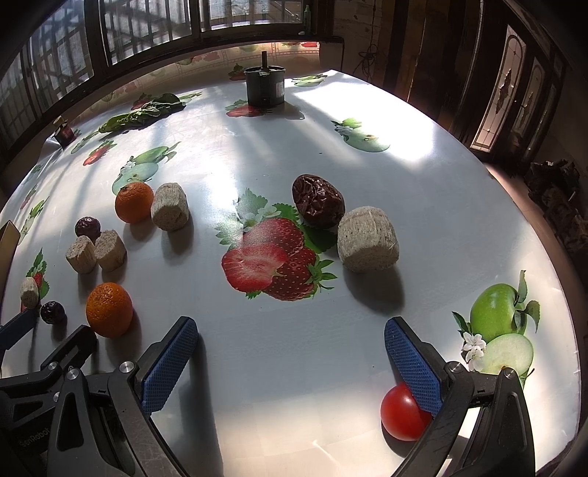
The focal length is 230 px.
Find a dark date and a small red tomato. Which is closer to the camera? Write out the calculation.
Dark date: pixel (319, 202), depth ~ 13.1 cm
Small red tomato: pixel (405, 421), depth ~ 6.5 cm
Depths: 6.5 < 13.1
Closer: small red tomato
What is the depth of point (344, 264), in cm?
12.0
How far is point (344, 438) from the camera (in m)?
0.079
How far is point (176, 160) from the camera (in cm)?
20.2
